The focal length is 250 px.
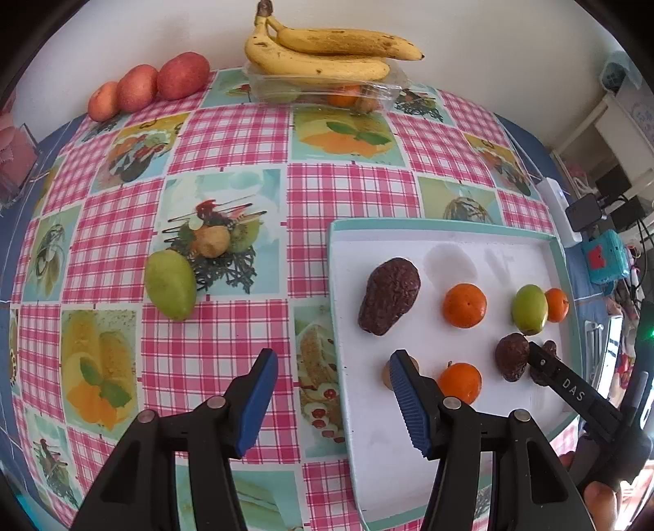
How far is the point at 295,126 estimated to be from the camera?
22.7cm

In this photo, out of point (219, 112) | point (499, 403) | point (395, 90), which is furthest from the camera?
point (219, 112)

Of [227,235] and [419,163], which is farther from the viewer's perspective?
[419,163]

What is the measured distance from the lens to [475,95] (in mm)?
317

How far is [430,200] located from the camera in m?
0.224

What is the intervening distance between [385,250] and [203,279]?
14.7 centimetres

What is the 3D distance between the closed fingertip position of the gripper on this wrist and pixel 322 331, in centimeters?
5.0

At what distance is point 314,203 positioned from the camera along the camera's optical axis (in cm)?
20.6

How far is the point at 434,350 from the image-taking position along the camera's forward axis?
185 mm

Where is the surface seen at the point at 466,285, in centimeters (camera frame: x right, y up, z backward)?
(10.7, 0.2, -17.8)

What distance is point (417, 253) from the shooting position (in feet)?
0.676

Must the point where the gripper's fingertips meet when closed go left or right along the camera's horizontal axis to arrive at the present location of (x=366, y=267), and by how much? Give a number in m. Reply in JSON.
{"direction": "right", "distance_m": 0.028}

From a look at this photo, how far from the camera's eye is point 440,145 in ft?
0.833

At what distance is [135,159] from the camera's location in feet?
0.626

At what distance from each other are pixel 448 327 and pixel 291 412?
5.54 inches

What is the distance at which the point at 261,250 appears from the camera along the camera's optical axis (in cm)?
18.9

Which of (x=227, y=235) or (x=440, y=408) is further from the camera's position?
(x=227, y=235)

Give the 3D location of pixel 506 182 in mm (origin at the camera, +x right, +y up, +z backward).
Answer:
(235, 141, -256)

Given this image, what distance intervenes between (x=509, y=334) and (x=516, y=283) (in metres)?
0.059

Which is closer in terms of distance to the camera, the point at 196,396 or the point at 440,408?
the point at 440,408

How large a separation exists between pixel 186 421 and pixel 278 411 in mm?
103

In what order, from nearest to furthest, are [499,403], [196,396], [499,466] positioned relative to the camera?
[499,466]
[196,396]
[499,403]

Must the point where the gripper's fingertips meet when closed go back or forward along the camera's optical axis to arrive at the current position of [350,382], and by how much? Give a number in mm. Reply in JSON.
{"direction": "forward", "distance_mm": 39}

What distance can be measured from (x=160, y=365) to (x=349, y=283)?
161 millimetres

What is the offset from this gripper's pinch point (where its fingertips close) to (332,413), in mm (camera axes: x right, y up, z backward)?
(1, -56, -34)

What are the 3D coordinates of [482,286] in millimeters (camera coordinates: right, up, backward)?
(144, 0, -209)

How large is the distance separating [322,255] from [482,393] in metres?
0.186
